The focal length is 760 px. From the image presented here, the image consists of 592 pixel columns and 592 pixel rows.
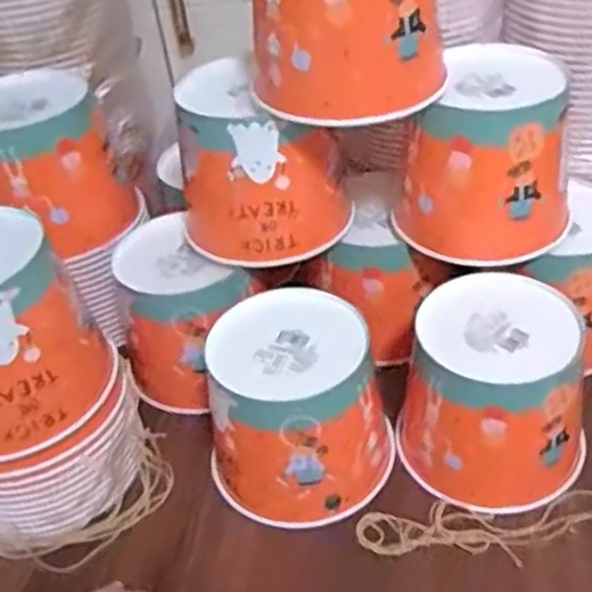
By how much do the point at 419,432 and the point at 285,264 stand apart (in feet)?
0.616

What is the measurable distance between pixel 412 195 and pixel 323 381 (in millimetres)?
191

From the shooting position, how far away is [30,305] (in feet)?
1.777

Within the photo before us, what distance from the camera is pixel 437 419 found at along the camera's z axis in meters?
0.586

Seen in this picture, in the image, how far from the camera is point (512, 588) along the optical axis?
0.586 meters

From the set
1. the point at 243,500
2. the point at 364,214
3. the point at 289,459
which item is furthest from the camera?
the point at 364,214

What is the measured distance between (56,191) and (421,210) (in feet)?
1.082

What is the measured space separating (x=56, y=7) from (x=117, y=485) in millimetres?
465

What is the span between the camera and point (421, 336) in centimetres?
58.3

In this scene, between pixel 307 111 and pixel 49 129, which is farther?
pixel 49 129

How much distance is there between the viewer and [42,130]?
0.678 metres

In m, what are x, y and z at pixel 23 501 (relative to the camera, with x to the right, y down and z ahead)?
(-0.216, 0.164, 0.609)

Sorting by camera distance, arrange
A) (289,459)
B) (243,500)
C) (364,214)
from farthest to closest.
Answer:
(364,214) > (243,500) > (289,459)

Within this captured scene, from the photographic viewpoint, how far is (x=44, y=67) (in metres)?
0.772

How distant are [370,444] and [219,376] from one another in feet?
0.446

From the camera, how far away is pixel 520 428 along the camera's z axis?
559 mm

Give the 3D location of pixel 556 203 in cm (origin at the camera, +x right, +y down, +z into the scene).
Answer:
(22.2, -7.9, 63.7)

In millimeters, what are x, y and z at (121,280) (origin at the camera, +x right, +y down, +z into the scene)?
(-156, -13, 692)

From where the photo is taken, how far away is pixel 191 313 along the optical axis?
2.214 ft

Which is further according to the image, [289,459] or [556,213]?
[556,213]

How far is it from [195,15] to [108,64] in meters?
0.143

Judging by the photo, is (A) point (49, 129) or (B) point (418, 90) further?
(A) point (49, 129)

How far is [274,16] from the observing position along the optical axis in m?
0.554
